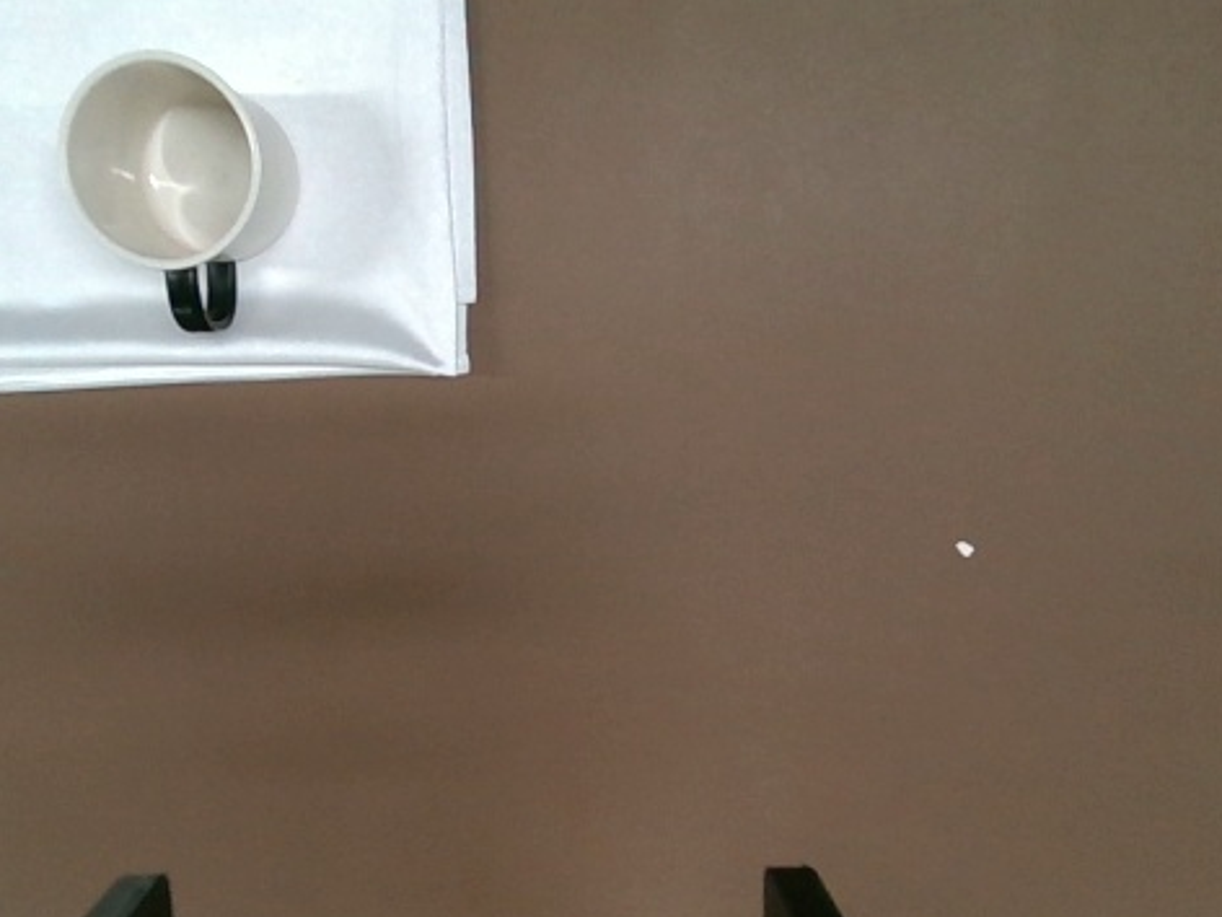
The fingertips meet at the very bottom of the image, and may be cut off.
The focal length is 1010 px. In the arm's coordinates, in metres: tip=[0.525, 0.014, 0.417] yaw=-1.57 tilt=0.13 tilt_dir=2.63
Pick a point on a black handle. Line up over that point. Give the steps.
Black handle: at (208, 314)
Going straight down, the gripper lands at: (557, 460)
Error right in the picture ~ -0.179 m
Error up in the picture ~ 0.085 m
Picture right, in the arm's axes = (cos(yaw), sin(yaw)) = (cos(-1.57), sin(-1.57)) = (0.001, -1.000)
Picture up, in the arm's axes = (-sin(yaw), cos(yaw)) = (1.000, 0.001)
Move = error right * picture right + error up * picture up = -0.179 * (0.001, -1.000) + 0.085 * (1.000, 0.001) = (0.085, 0.179) m
New position = tip + move = (0.525, 0.014) + (0.085, 0.179) = (0.610, 0.193) m
Length of the move = sqrt(0.085**2 + 0.179**2) = 0.198 m
Lined up to begin with (within 0.02 m)? 0.198 >= 0.02, so no
